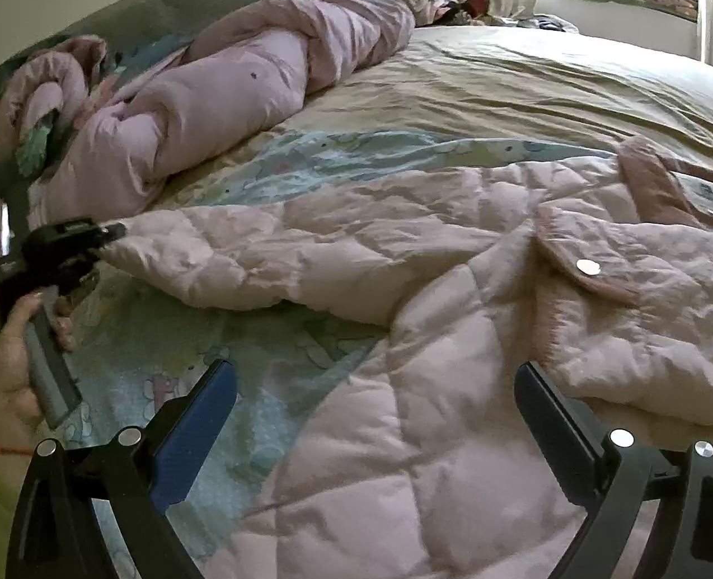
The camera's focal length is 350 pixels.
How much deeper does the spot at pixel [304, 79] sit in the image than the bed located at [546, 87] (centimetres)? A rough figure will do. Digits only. 17
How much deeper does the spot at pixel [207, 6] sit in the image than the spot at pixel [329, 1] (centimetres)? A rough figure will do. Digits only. 24
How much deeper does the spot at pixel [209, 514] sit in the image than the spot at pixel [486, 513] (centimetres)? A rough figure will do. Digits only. 5
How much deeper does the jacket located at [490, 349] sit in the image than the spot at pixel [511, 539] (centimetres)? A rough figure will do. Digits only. 8
